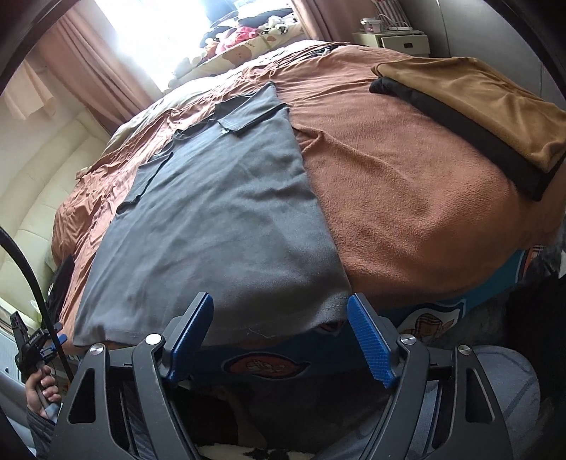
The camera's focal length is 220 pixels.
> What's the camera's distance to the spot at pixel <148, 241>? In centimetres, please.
31.9
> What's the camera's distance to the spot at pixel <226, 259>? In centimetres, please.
21.5
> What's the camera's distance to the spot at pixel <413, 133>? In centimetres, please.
21.7
